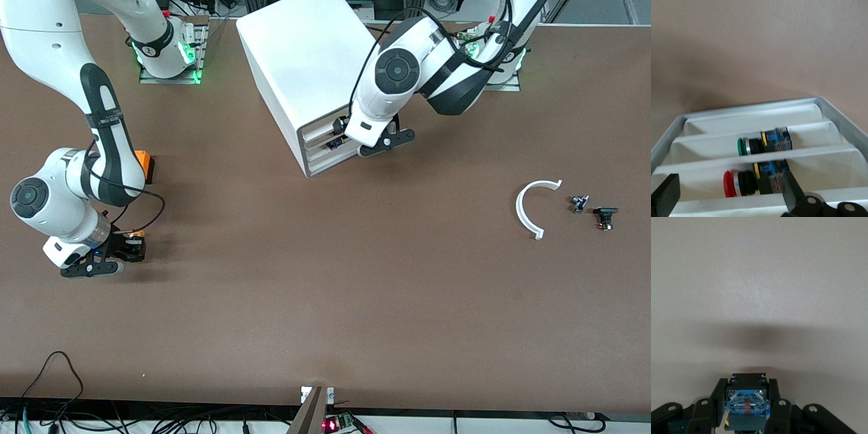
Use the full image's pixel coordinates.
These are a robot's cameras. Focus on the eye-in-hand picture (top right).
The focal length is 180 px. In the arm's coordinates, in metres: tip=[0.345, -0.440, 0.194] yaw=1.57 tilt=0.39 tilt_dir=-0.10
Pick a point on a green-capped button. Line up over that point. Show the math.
Green-capped button: pixel (762, 144)
Where the gripper would land: (741, 96)
Error right in the image ≈ 0.035 m
Error up in the image ≈ -0.025 m
Image right, in the arm's axes = (cos(yaw), sin(yaw)) = (cos(1.57), sin(1.57)) = (0.001, 1.000)
Image up, in the arm's axes = (-sin(yaw), cos(yaw)) = (-1.000, 0.001)
Move = error right × image right + error up × image up = 0.035 × (0.001, 1.000) + (-0.025) × (-1.000, 0.001) = (0.025, 0.035) m
New position = tip + move = (0.345, -0.440) + (0.025, 0.035) = (0.370, -0.405) m
Length of the move = √(0.025² + 0.035²) = 0.043 m
Lined up before the move (within 0.02 m)? 0.043 ≥ 0.02, so no
